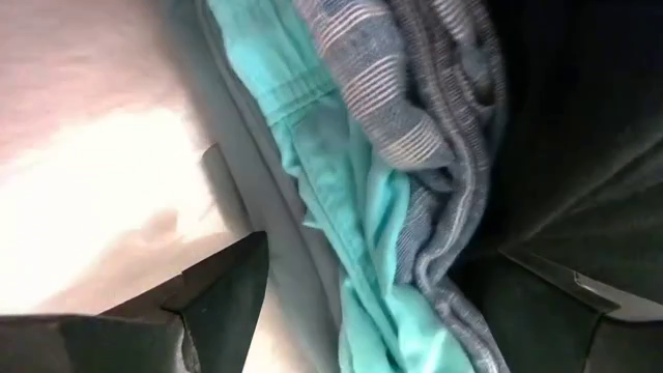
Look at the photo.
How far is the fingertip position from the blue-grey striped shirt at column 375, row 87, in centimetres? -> 5.3 centimetres away.
